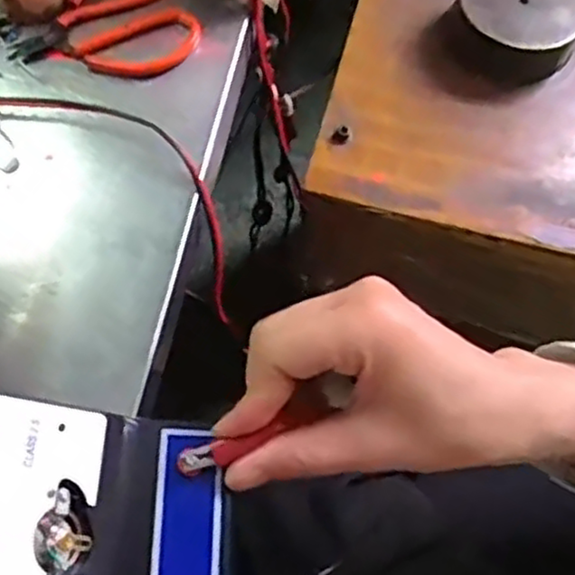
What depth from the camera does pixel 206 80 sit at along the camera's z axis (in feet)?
1.290

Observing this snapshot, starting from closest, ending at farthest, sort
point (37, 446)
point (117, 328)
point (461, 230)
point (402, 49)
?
point (37, 446), point (117, 328), point (461, 230), point (402, 49)

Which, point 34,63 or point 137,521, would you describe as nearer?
point 137,521

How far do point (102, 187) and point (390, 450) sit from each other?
19.3cm

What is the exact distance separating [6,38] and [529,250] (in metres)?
0.360

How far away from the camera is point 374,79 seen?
521mm

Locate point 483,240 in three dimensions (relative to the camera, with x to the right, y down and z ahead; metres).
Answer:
(0.132, -0.033, 0.485)

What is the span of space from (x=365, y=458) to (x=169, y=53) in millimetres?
251

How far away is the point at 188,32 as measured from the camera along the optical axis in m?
0.396

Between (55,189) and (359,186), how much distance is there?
8.51 inches

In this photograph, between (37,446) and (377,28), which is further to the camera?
(377,28)

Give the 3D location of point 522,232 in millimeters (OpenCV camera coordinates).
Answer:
(156, -38, 478)

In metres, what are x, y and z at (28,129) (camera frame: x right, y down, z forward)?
(-0.142, -0.086, 0.369)

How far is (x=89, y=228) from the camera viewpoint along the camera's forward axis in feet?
1.139

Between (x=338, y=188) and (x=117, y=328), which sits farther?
(x=338, y=188)

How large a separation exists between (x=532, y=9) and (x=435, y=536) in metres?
0.375

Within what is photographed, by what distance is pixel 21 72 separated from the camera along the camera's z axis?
1.260ft

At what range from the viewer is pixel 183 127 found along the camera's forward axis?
1.225 ft

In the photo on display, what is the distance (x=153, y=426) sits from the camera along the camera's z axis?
0.295 meters

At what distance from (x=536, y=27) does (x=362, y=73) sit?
0.420 ft

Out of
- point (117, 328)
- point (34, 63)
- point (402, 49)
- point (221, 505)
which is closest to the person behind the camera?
point (221, 505)

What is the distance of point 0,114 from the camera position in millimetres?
374

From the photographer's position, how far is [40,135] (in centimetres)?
36.7
